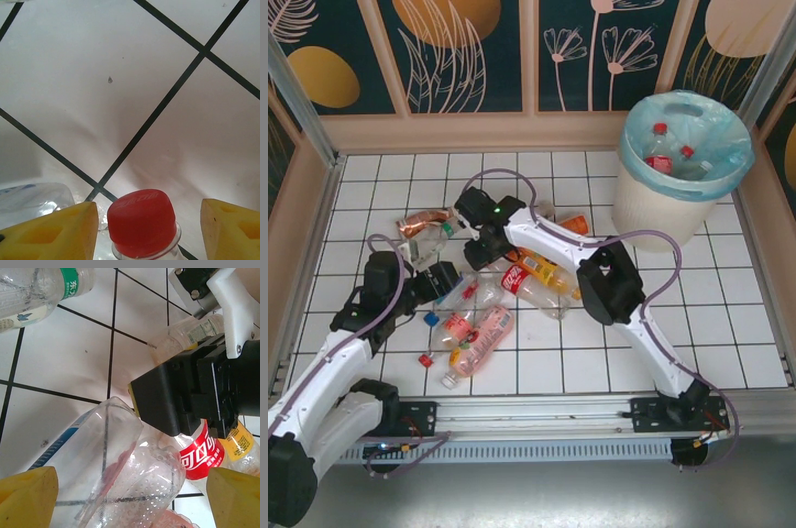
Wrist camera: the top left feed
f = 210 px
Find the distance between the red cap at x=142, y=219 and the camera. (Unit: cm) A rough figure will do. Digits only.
8
